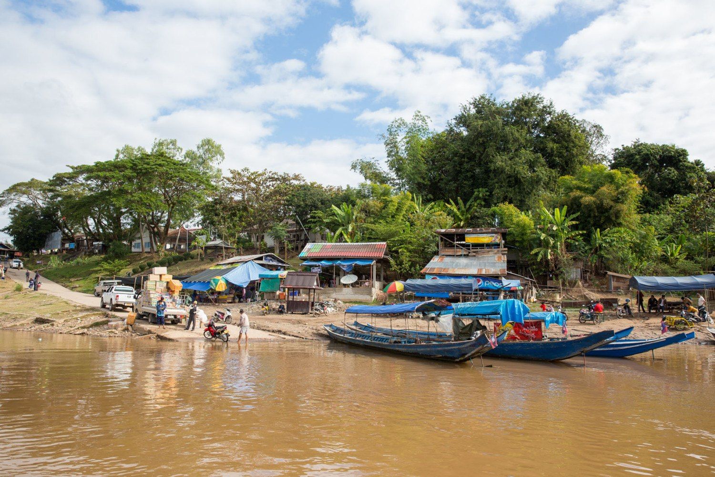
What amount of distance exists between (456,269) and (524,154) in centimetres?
1306

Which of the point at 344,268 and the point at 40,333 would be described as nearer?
the point at 40,333

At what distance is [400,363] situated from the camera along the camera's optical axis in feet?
47.1

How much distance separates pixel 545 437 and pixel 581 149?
36.8 meters

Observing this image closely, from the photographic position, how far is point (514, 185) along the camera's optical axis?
36406 mm

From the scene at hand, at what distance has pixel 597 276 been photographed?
2989 cm

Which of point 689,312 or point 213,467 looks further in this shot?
point 689,312

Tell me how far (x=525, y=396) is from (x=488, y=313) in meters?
4.89

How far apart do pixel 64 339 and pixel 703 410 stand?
1968 cm

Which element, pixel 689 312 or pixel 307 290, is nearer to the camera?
pixel 689 312

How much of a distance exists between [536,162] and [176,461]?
35919 millimetres

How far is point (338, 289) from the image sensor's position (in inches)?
1171

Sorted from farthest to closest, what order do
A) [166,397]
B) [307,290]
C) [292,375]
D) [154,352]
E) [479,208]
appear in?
[479,208] > [307,290] > [154,352] > [292,375] > [166,397]

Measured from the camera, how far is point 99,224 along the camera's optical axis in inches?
1882

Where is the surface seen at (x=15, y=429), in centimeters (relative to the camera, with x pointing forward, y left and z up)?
(670, 504, -280)

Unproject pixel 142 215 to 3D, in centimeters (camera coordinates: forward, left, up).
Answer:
(4219, 1988, 214)

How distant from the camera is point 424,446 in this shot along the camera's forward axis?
6.66 meters

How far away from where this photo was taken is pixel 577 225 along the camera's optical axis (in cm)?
3275

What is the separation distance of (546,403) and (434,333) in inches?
308

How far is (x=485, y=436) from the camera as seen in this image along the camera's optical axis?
7.20m

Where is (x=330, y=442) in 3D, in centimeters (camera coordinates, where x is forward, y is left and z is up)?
(666, 39, -298)

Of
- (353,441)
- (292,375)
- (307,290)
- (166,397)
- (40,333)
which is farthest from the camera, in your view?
(307,290)

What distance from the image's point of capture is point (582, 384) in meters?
11.8
